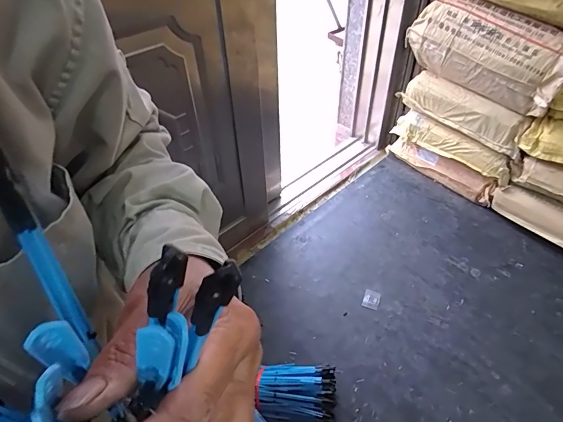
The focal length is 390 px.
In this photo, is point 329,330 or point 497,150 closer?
point 329,330

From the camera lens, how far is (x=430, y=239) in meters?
1.218

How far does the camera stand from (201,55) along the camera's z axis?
32.59 inches

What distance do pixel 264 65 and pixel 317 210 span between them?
501mm

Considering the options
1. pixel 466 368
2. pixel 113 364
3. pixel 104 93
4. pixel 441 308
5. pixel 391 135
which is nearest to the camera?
pixel 113 364

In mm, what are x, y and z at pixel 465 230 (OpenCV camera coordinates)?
(608, 63, 1242)

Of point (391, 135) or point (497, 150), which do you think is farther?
point (391, 135)

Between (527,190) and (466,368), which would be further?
(527,190)

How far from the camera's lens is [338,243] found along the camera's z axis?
122.5 centimetres

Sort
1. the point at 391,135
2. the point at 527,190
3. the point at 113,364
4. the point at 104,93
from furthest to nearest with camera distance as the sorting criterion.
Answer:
1. the point at 391,135
2. the point at 527,190
3. the point at 104,93
4. the point at 113,364

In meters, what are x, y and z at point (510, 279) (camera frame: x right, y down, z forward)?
(0.677, 0.204, 1.109)

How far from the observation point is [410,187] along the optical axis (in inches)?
55.09

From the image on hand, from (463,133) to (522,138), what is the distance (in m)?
0.170

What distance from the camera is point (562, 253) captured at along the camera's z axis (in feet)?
3.691

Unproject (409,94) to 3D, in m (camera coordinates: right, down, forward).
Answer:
(0.433, -0.393, 1.280)

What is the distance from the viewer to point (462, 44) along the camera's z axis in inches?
43.23

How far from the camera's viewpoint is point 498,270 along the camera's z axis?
112.9 cm

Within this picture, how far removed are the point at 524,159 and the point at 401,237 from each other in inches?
16.96

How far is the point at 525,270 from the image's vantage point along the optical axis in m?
1.122

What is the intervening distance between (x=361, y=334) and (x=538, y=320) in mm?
487

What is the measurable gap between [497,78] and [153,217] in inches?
44.59

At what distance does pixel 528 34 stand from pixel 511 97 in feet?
0.535

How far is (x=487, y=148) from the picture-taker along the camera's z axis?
1182 millimetres
